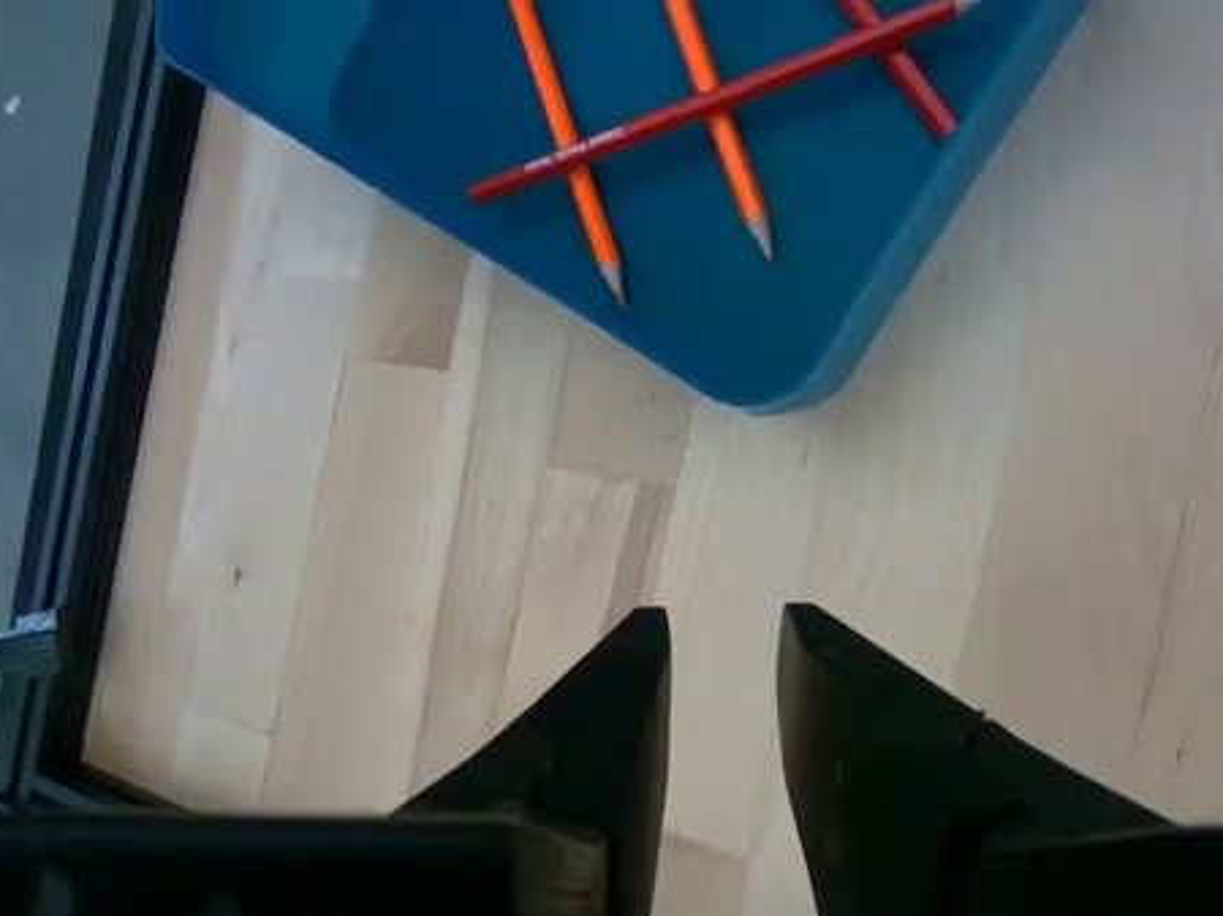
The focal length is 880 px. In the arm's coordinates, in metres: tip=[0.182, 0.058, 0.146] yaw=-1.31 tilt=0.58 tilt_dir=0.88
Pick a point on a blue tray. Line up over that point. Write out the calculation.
Blue tray: at (390, 80)
Going straight down, the gripper lands at: (871, 617)
Gap right in the picture ≈ -0.170 m
Gap up in the picture ≈ 0.203 m
Picture right, in the arm's axes = (cos(yaw), sin(yaw)) = (cos(-1.31), sin(-1.31)) = (0.258, -0.966)
Picture up, in the arm's axes = (-sin(yaw), cos(yaw)) = (0.966, 0.258)
Move = gap right · picture right + gap up · picture up = -0.170 · (0.258, -0.966) + 0.203 · (0.966, 0.258) = (0.152, 0.217) m
Goal = tip + move = (0.182, 0.058) + (0.152, 0.217) = (0.334, 0.275) m
Distance to move = √(0.152² + 0.217²) = 0.265 m
Already lined up (within 0.02 m)? 0.265 ≥ 0.02, so no
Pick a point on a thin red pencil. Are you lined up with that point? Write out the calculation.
Thin red pencil: at (642, 126)
Going straight down, the gripper lands at: (871, 617)
Gap right in the picture ≈ -0.064 m
Gap up in the picture ≈ 0.158 m
Picture right, in the arm's axes = (cos(yaw), sin(yaw)) = (cos(-1.31), sin(-1.31)) = (0.258, -0.966)
Picture up, in the arm's axes = (-sin(yaw), cos(yaw)) = (0.966, 0.258)
Move = gap right · picture right + gap up · picture up = -0.064 · (0.258, -0.966) + 0.158 · (0.966, 0.258) = (0.136, 0.103) m
Goal = tip + move = (0.182, 0.058) + (0.136, 0.103) = (0.318, 0.161) m
Distance to move = √(0.136² + 0.103²) = 0.171 m
Lined up (within 0.02 m)? 0.171 ≥ 0.02, so no
